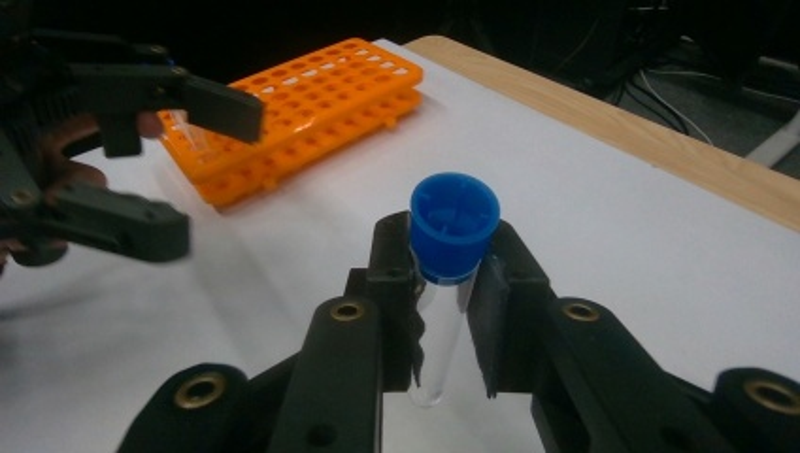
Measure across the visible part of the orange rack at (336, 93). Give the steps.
Physical size ≈ 23.6 cm
Edge pixels: (180, 166), (417, 67)
Size in pixels = √((417 - 180)² + (166 - 67)²) = 257 px
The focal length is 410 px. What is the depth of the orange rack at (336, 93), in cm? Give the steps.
Distance from the camera = focal length · physical size / size in pixels = 410 · 23.6 / 257 = 37.6 cm
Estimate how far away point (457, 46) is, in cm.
59.0
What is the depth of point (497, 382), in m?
0.082
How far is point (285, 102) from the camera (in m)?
0.380
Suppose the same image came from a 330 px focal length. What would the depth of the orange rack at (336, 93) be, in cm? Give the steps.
Distance from the camera = focal length · physical size / size in pixels = 330 · 23.6 / 257 = 30.3 cm
